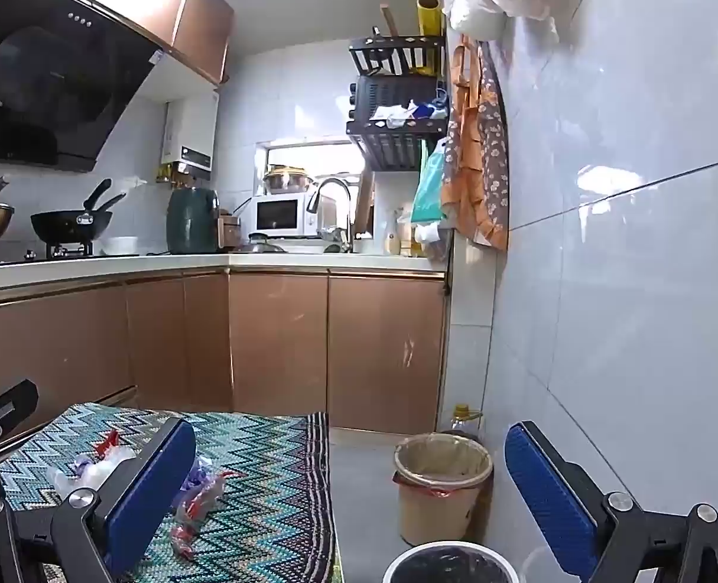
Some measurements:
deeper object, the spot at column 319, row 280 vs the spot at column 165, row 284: The spot at column 319, row 280
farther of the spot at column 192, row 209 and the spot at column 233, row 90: The spot at column 233, row 90
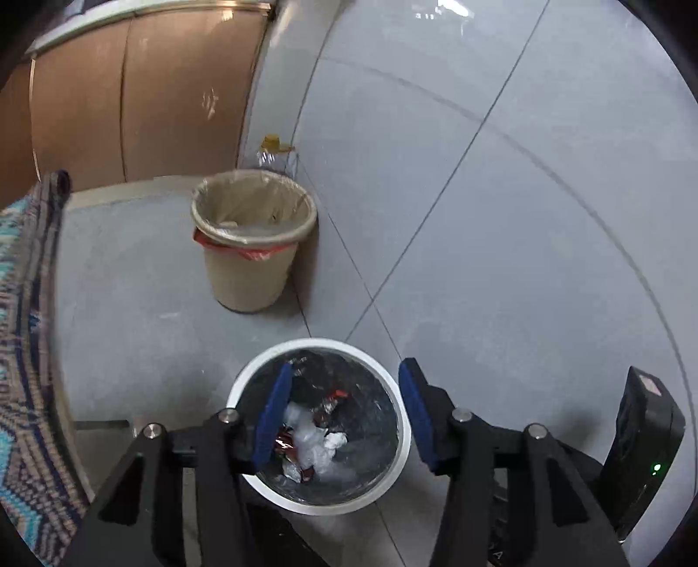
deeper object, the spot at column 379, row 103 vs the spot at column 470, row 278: The spot at column 379, row 103
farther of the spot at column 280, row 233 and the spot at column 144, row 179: The spot at column 144, row 179
